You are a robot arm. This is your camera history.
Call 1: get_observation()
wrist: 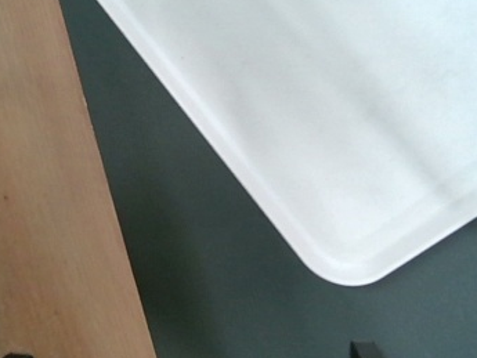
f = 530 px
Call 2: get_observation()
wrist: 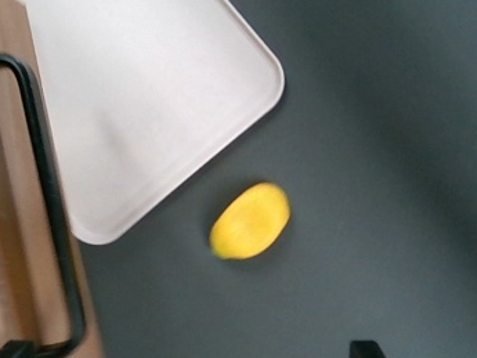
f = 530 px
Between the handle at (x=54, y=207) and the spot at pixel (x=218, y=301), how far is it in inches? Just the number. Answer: 11.6
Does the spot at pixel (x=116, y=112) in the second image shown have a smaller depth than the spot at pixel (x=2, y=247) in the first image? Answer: nope
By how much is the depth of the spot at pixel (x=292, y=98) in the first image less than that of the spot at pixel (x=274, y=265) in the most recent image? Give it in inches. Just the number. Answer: 8.1
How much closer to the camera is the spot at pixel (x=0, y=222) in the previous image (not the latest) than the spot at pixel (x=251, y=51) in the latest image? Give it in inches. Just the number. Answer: 13.7
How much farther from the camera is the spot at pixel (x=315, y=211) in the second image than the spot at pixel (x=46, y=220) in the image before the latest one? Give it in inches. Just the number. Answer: 13.2
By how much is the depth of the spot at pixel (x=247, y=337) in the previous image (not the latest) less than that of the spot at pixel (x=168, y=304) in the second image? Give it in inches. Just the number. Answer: 6.3
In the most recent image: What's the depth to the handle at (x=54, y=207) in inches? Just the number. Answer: 11.0
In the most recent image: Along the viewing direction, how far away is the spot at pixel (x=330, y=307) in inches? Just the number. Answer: 21.0
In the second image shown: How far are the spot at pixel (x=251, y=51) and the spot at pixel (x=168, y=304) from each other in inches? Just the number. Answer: 10.6
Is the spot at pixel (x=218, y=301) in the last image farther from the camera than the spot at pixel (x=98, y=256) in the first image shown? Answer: yep
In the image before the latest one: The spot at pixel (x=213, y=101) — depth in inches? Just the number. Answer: 13.9
